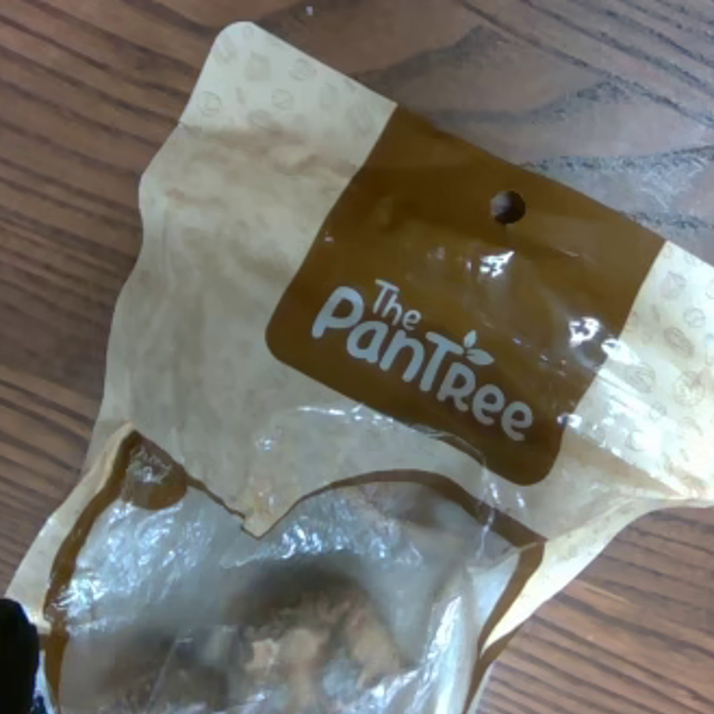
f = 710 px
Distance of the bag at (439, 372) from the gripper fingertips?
Approx. 72mm.
